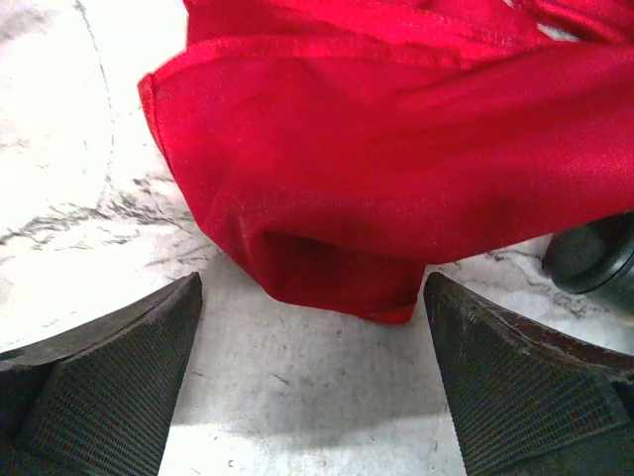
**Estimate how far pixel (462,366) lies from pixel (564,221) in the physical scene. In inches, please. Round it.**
approx. 2 inches

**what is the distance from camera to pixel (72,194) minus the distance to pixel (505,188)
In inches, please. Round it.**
approx. 2 inches

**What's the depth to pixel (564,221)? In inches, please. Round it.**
approx. 5 inches

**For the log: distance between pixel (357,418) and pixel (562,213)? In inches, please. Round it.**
approx. 4 inches

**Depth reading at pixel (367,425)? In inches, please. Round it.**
approx. 6 inches

